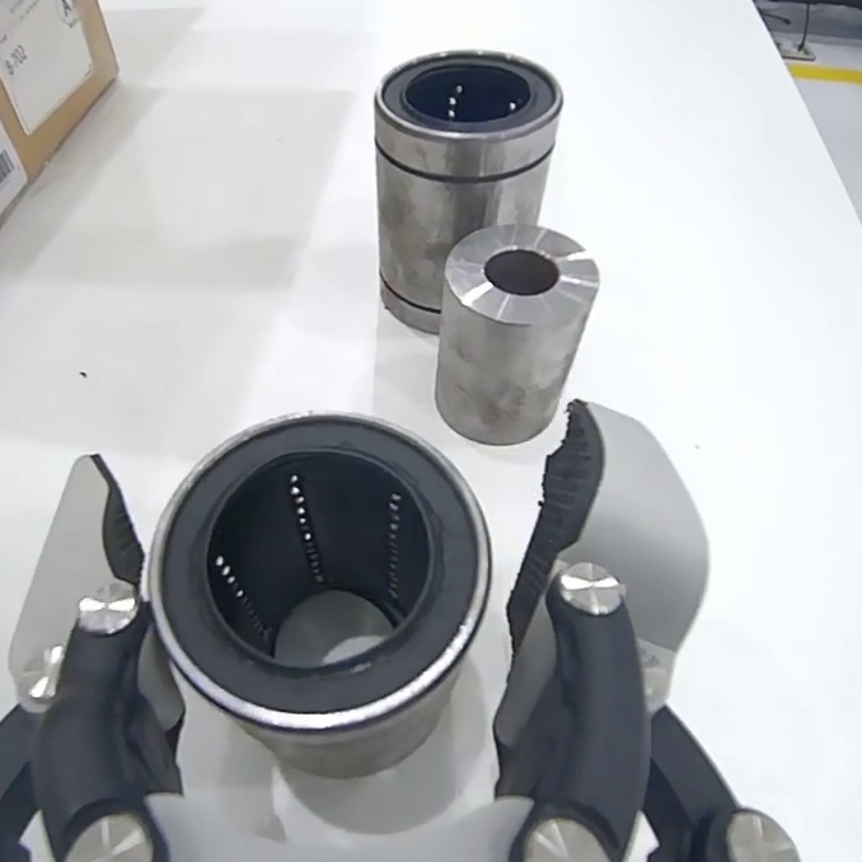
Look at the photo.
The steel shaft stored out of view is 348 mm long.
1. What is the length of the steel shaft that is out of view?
The steel shaft is 348 mm long.
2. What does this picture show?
It shows a gripper over a white table with three hollow metal cylinders standing on it and a cardboard box at the edge.
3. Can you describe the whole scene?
A gripper with grey and black fingers is positioned around an upright metal cylinder with a black lining on a white table. Beyond it stand a plain metal cylinder with a hole through its top and another black-lined metal cylinder. Part of a cardboard box is visible at the upper left.
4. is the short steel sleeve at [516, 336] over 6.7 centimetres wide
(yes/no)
No
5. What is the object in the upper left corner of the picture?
It is a cardboard box with white labels.
